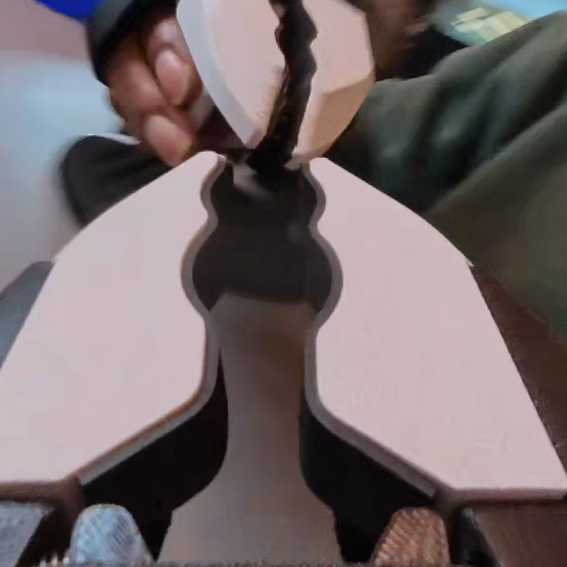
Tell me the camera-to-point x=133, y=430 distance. Around 2.8 inches.
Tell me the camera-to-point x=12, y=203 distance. Around 12.3 inches.
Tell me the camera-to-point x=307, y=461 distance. Around 3.2 inches.
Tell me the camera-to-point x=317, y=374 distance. Around 3.1 inches.
